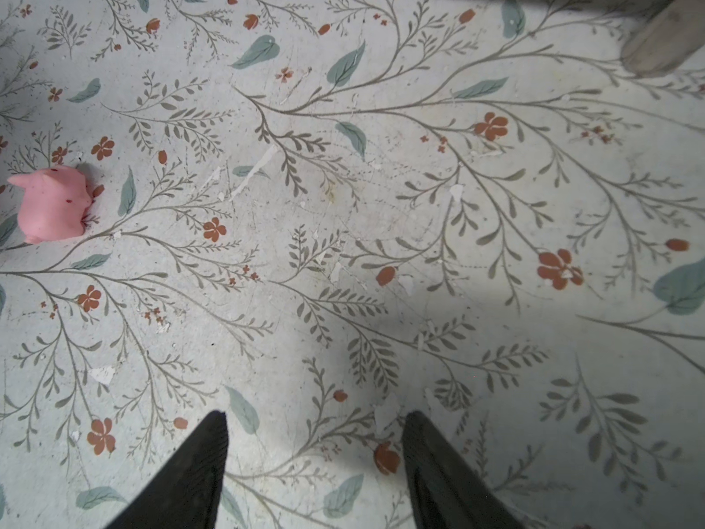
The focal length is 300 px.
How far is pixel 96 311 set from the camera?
0.16 meters

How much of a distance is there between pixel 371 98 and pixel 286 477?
0.20 m

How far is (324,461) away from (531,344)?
0.357 feet

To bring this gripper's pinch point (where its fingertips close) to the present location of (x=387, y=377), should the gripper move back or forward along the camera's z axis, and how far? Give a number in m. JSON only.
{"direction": "forward", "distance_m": 0.054}

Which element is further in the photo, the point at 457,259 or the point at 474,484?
the point at 457,259

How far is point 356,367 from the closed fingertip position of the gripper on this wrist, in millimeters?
57

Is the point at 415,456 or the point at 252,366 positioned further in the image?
the point at 252,366

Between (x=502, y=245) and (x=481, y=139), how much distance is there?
54mm

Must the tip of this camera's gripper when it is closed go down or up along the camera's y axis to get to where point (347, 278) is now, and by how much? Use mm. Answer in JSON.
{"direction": "up", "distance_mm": 41}

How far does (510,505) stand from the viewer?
0.14 meters

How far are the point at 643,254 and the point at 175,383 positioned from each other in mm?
237

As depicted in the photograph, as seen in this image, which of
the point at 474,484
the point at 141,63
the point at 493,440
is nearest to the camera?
the point at 474,484

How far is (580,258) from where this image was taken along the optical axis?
15.4 centimetres

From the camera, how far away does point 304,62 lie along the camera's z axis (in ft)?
0.60

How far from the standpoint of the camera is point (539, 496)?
0.14m

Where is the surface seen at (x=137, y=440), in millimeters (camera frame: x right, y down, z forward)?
(-116, 89, 148)

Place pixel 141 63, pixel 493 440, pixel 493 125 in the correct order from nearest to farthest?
1. pixel 493 440
2. pixel 493 125
3. pixel 141 63

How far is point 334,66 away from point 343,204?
8.5cm

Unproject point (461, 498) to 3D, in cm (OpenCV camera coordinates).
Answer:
(2.1, 4.5, 6.5)

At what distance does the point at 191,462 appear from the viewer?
6.8 centimetres

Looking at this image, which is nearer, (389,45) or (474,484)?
(474,484)

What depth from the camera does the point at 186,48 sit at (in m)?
0.19

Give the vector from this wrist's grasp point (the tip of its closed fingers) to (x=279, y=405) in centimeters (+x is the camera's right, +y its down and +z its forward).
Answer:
(-2.4, 1.8, 5.4)

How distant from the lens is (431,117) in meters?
0.17

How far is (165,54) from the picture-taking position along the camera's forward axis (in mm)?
191

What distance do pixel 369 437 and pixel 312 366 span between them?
0.04 metres

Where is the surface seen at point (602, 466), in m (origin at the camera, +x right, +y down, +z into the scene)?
(0.101, 0.078, 0.139)
